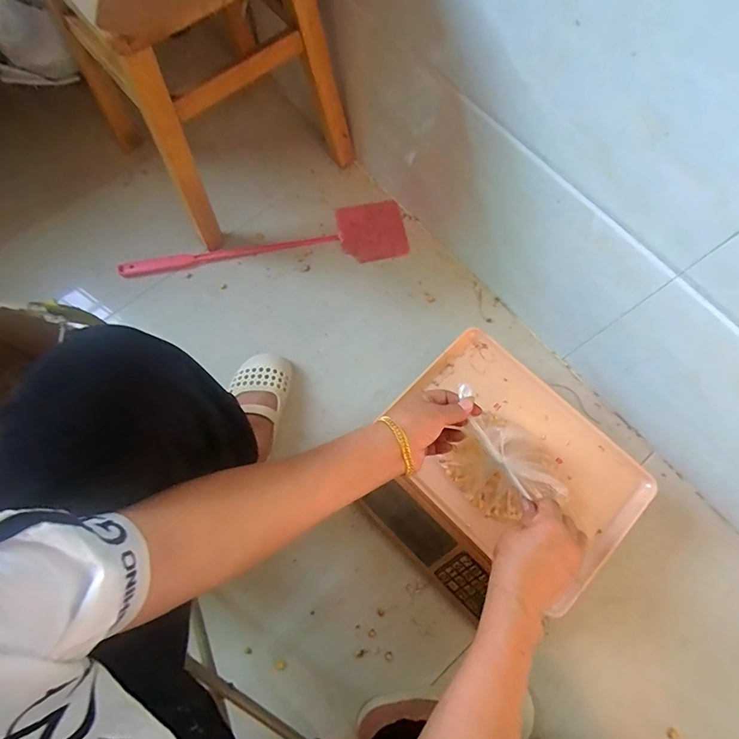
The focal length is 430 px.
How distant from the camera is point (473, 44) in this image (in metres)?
0.506

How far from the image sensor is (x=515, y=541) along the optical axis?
41.7cm

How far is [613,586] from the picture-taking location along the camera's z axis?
658 mm

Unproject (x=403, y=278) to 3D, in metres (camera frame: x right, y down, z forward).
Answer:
(0.063, -0.168, 0.800)

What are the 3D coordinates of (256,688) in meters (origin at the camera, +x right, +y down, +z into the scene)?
(-0.160, 0.451, 0.612)

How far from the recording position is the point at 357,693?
61.4 centimetres

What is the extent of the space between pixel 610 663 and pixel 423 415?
1.669ft

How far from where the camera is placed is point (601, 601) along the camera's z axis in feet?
2.144

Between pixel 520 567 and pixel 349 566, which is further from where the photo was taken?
pixel 349 566

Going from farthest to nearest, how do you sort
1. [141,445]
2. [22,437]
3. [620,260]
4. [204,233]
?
[204,233] → [620,260] → [141,445] → [22,437]

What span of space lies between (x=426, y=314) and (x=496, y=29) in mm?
418

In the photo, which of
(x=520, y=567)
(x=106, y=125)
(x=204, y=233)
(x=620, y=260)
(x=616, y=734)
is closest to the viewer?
(x=520, y=567)

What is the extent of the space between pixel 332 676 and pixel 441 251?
0.724 m

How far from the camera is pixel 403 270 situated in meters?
0.805

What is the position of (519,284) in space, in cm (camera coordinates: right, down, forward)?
(25.7, -14.5, 74.3)

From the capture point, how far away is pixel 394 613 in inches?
25.43

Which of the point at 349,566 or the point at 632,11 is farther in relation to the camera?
the point at 349,566

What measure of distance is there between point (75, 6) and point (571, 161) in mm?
617

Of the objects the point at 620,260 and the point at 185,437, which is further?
the point at 620,260

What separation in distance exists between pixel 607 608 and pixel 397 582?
316 mm

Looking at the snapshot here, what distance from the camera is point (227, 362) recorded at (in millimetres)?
760

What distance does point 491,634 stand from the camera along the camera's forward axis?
14.37 inches

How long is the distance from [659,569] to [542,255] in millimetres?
515
